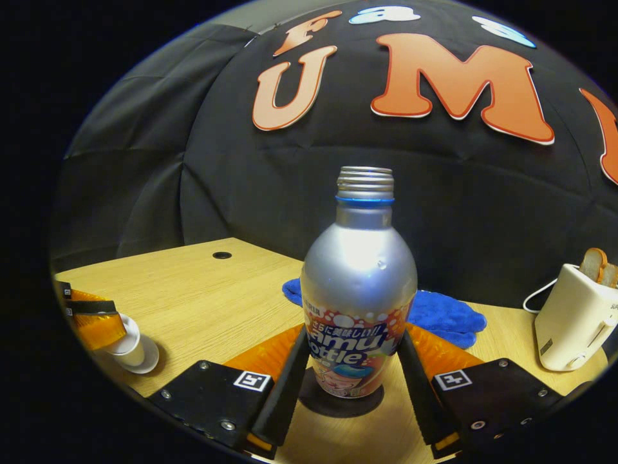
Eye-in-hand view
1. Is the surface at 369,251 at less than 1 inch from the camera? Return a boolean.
False
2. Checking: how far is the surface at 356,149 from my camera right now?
It's roughly 14.6 inches from the lens.
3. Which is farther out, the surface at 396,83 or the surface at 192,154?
That's the surface at 192,154.
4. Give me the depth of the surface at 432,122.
Looks like 10.4 inches.
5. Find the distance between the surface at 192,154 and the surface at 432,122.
About 33.7 inches, straight-line.
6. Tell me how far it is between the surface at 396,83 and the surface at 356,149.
My estimate is 7.2 inches.
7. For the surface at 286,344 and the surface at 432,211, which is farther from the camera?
It's the surface at 432,211.
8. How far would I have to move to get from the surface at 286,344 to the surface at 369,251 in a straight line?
Approximately 3.4 inches.
